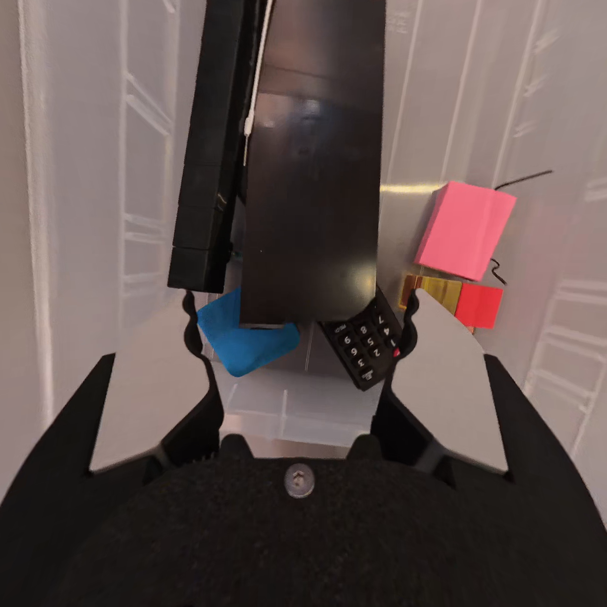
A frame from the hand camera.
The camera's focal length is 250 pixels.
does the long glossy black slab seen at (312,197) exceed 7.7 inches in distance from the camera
no

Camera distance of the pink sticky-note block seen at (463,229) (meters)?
about 0.154 meters

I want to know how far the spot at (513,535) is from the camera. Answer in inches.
about 1.8 inches

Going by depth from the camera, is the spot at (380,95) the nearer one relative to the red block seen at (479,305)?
yes

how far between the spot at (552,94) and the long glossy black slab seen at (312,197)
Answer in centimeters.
about 14.7 centimeters

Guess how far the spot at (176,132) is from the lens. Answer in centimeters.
about 11.9 centimeters

